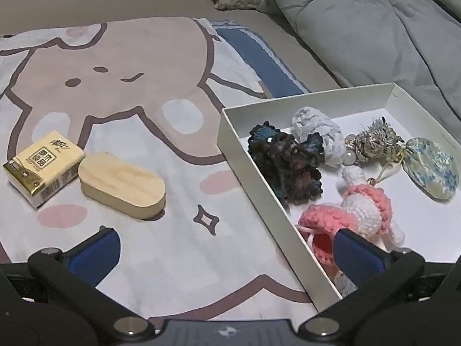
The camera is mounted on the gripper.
Euclidean the cartoon-print blanket at (88, 73)–the wooden oval case at (123, 186) - 0.220 meters.
the wooden oval case at (123, 186) aperture needed - 0.047 meters.
farther from camera (the cartoon-print blanket at (88, 73) vs the wooden oval case at (123, 186)) - The cartoon-print blanket.
